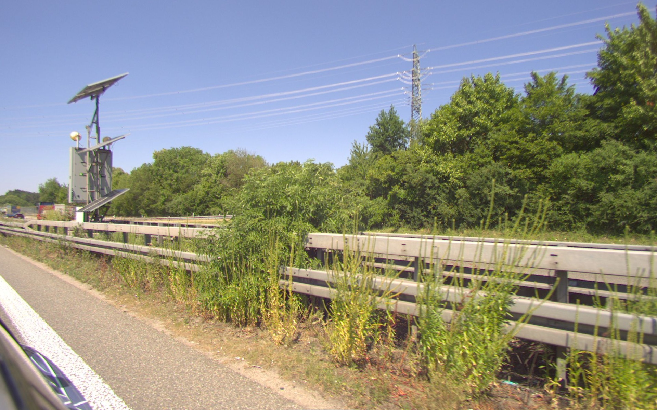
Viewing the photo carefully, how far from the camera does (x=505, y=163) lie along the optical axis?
989 inches

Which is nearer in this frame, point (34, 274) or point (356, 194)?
point (356, 194)

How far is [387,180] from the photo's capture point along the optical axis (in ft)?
99.8

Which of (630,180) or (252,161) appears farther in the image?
(252,161)

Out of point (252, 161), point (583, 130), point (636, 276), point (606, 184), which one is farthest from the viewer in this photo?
point (252, 161)

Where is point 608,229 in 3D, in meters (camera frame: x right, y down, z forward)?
(17.06, 1.46, 20.40)

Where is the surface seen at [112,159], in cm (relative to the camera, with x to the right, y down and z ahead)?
(-850, -175, 1372)

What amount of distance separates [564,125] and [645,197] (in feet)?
19.6

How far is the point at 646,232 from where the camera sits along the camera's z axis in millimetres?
19111

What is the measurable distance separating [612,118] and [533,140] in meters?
5.92

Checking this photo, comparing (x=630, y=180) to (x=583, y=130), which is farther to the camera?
(x=583, y=130)

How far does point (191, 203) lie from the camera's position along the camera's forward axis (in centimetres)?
7739

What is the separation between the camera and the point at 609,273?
7.87 ft

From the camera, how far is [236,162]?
69.6m

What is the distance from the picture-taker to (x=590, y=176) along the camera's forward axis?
2067cm

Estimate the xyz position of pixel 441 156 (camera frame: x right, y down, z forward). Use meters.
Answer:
(9.48, -3.68, 27.46)

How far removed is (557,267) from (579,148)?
27.8m

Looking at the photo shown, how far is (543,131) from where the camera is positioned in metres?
22.7

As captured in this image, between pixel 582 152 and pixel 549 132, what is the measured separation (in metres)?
2.42

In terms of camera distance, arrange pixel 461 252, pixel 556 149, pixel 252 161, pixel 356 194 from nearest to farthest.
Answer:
pixel 461 252
pixel 356 194
pixel 556 149
pixel 252 161

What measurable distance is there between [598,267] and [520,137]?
2526 cm

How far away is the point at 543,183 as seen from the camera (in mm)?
22653

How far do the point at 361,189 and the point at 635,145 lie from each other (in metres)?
23.2
